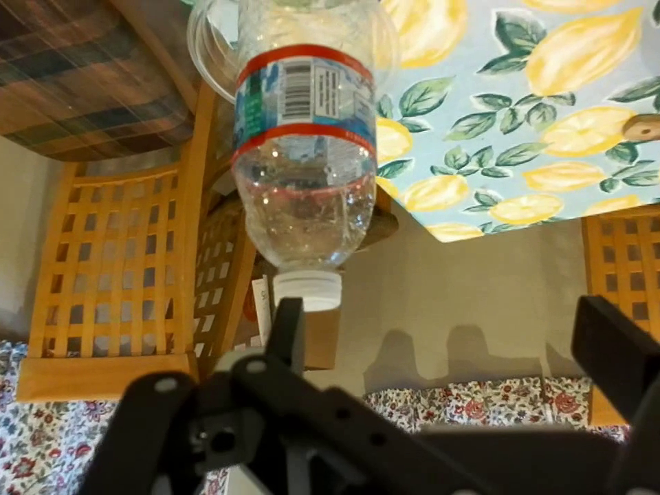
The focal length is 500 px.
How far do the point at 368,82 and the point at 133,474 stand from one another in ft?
0.626

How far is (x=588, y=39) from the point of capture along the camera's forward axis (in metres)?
0.351

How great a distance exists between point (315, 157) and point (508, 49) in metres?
0.237

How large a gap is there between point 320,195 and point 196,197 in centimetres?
86.5

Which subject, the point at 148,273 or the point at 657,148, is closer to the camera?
the point at 657,148

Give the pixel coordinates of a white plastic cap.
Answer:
[308,289]

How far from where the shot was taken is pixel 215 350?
1.012 metres

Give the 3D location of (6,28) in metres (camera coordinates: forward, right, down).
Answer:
(0.763, -0.475, -0.323)

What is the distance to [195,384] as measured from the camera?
112 mm

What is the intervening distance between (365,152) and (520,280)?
1.363 m

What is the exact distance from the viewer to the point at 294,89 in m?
0.205

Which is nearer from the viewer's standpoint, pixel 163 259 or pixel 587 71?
pixel 587 71

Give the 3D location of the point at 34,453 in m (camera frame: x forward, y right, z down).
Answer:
(1.083, -0.621, 0.434)

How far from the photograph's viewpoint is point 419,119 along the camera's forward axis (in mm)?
447

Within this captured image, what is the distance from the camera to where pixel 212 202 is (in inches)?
51.71

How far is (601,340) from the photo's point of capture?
0.140m

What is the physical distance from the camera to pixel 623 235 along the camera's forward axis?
1.158 meters

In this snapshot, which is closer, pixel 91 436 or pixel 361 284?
pixel 91 436
